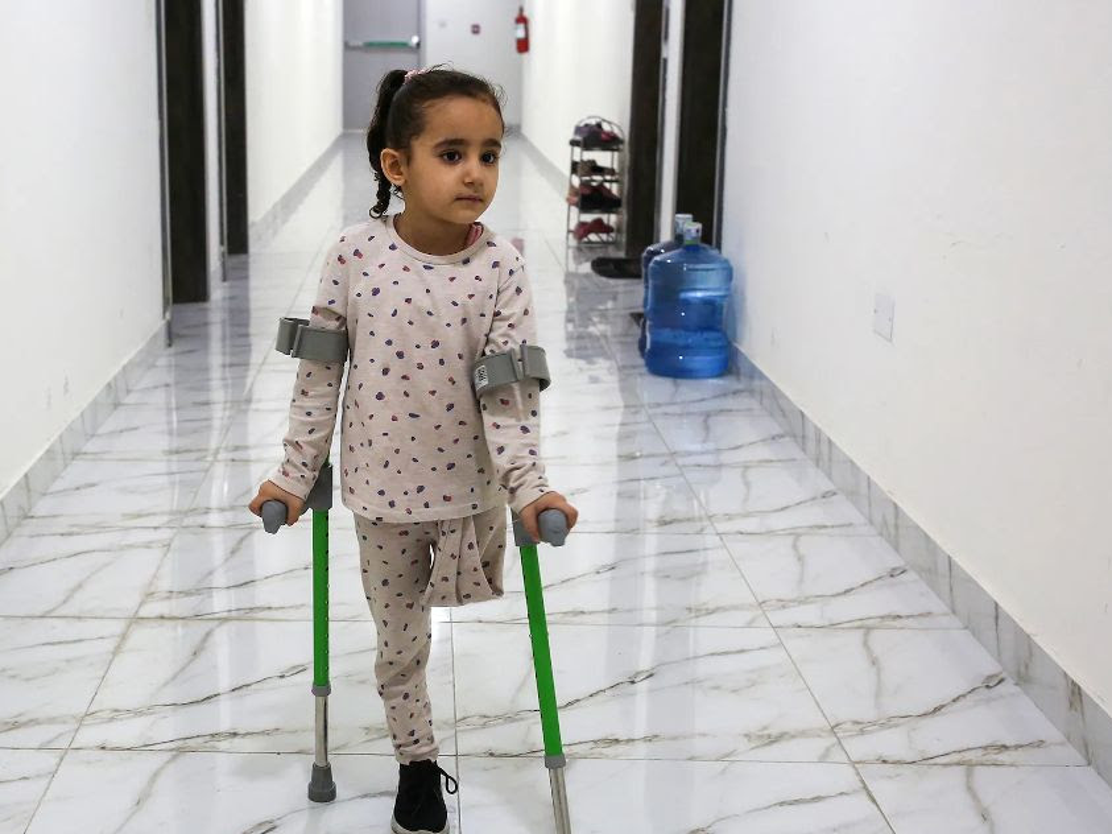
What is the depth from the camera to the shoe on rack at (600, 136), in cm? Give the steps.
Opposite edges: (569, 139), (624, 140)
True size parallel to the image plane ≈ 31.0 cm
Size in the image = √((624 − 569)² + (140 − 139)²) = 55 px
Focal length ≈ 1520 px
Distance from the camera = focal length × true size ÷ size in the image = 1520 × 31.0 ÷ 55 = 856.7 cm
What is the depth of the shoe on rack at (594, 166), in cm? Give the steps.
Opposite edges: (570, 171), (617, 170)
True size parallel to the image plane ≈ 27.7 cm
Size in the image = √((617 − 570)² + (171 − 170)²) = 47 px
Distance from the camera = focal length × true size ÷ size in the image = 1520 × 27.7 ÷ 47 = 895.8 cm
